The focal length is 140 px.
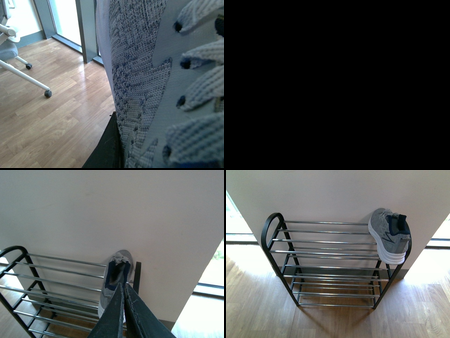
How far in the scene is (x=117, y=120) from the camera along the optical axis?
83 mm

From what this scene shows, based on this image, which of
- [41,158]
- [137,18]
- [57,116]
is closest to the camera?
[137,18]

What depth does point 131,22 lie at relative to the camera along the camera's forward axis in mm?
71

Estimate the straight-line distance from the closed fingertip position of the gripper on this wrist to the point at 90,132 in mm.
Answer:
786

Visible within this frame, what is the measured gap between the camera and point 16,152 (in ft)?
2.445

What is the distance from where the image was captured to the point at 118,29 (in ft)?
0.256

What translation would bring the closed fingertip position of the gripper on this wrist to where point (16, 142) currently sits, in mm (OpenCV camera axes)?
(-554, 301, 686)

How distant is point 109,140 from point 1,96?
130.2cm

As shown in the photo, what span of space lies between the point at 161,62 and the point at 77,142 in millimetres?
824

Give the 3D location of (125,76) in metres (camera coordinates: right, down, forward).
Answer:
(0.007, -0.005, 0.076)

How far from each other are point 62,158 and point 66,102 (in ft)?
1.311

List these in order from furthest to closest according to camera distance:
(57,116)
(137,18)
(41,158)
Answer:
(57,116) > (41,158) > (137,18)

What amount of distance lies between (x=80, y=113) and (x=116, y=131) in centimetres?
90.6

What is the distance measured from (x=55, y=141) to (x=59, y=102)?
1.003 ft

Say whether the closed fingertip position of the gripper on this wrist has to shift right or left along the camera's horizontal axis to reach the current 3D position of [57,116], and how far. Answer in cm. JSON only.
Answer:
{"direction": "left", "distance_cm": 37.1}

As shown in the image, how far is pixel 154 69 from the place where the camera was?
0.210 feet

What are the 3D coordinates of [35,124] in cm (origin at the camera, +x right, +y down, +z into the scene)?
(-48.7, 24.2, 87.9)

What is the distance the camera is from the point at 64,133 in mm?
829

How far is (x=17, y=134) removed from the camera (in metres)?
0.826

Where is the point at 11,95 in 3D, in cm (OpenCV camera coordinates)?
(-77.2, 7.2, 106.5)

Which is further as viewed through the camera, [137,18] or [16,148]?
[16,148]

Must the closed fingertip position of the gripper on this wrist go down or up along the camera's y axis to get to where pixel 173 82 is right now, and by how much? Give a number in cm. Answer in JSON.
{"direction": "up", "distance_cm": 2.3}

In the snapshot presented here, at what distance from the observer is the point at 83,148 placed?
2.492 ft

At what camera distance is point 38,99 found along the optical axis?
3.407ft

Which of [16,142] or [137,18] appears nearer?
[137,18]

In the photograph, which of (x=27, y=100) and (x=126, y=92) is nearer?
(x=126, y=92)

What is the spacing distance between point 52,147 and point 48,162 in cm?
8.2
